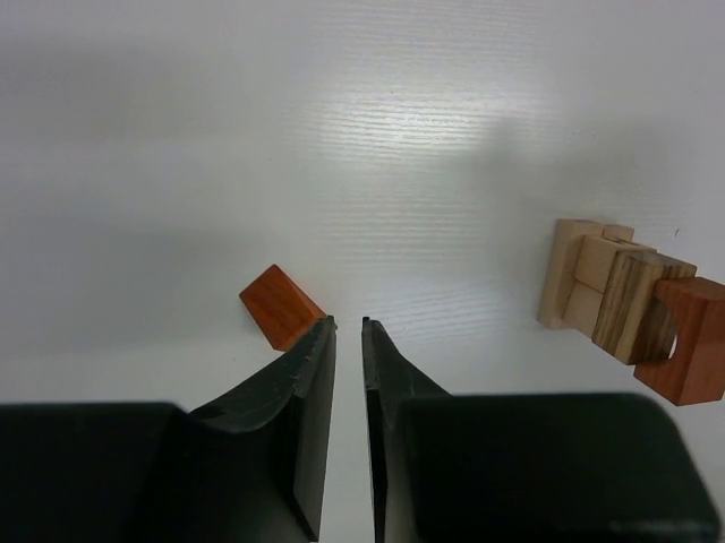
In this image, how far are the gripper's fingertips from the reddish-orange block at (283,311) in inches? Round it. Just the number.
4
